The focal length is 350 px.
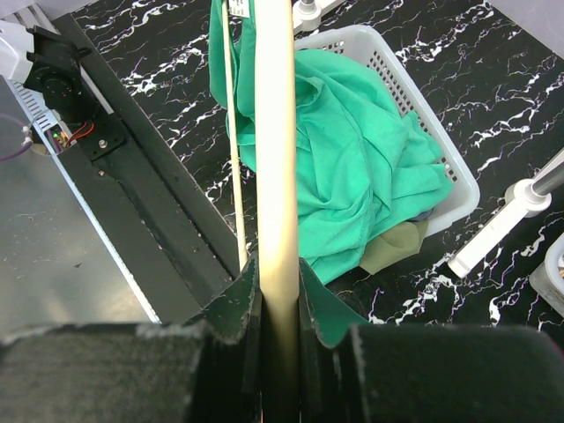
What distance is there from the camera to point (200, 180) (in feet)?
1.889

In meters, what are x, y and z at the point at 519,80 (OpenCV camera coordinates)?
(0.441, -0.254, 0.643)

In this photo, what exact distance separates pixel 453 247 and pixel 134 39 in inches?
27.72

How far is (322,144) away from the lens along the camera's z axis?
399 mm

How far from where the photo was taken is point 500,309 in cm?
50.5

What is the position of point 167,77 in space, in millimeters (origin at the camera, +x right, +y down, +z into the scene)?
(-222, -260, 646)

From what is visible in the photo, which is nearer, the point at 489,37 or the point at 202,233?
the point at 202,233

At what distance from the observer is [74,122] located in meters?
0.590

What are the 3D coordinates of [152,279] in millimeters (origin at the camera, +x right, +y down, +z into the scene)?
(-199, 97, 517)

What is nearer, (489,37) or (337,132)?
(337,132)

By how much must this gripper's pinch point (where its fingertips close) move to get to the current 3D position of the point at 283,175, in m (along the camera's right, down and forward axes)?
(0.001, -0.031, -0.051)

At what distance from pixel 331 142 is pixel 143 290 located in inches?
13.73

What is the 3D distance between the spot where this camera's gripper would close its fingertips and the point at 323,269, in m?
0.259

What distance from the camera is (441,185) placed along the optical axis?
44.2 cm

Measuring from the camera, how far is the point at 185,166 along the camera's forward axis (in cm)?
58.5

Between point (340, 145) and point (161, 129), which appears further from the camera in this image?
point (161, 129)

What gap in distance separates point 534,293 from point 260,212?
57.4 centimetres

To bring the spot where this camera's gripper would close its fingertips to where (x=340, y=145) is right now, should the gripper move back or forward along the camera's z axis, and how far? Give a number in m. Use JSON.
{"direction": "forward", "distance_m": 0.245}

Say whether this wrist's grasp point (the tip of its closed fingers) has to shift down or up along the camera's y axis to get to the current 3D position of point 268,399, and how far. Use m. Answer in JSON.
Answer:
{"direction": "down", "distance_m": 0.037}

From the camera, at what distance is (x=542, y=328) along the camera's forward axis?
0.497 meters

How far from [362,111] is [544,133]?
0.418 m

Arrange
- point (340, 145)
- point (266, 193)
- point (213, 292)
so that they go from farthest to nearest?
point (213, 292)
point (340, 145)
point (266, 193)

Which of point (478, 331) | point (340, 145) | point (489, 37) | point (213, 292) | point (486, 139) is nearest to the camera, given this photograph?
point (478, 331)

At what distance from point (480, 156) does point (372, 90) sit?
11.09 inches

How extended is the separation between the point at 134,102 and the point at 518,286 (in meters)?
0.714

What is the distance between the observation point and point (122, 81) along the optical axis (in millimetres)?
644

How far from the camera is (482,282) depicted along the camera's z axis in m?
0.519
